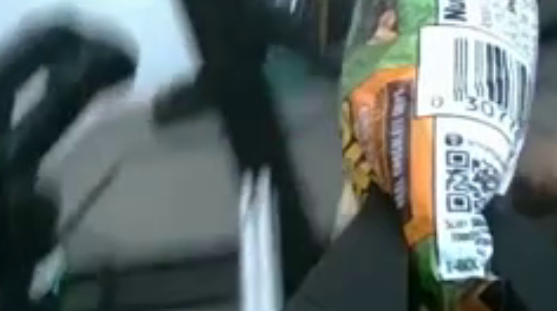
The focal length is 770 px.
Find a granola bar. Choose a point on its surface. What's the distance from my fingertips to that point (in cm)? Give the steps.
Where the fingertips would meet: pixel (430, 224), depth ≈ 10.9 cm
Granola bar: pixel (440, 22), depth ≈ 10.5 cm
Forward = object depth - fingertip depth = 10.5 - 10.9 = -0.4 cm
Right of the fingertips ≈ 0.1 cm
Down from the fingertips ≈ -2.8 cm
Total distance = √(forward² + right² + down²) = √((-0.4)² + 0.1² + (-2.8)²) = 2.8 cm
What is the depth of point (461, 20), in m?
0.106
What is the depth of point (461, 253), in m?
0.087
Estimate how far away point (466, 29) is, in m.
0.105
